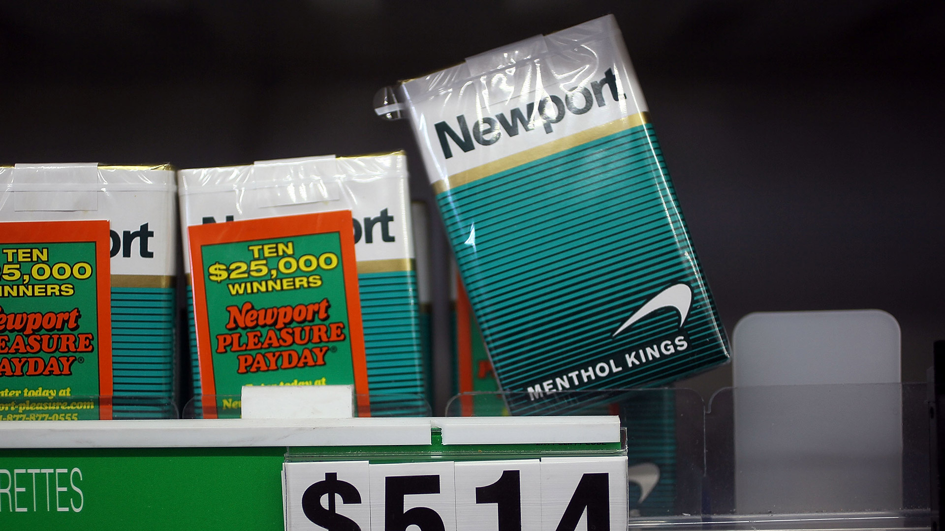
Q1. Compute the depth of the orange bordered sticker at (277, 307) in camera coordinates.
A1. 22.9 centimeters

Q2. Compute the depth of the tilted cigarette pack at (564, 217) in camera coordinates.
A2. 23.2 centimeters

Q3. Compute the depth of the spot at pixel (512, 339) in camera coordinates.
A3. 23.4 centimeters

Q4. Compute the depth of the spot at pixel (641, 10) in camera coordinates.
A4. 26.4 centimeters

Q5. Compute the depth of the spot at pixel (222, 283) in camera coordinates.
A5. 23.0 centimeters

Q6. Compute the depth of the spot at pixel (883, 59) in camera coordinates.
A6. 28.4 centimeters

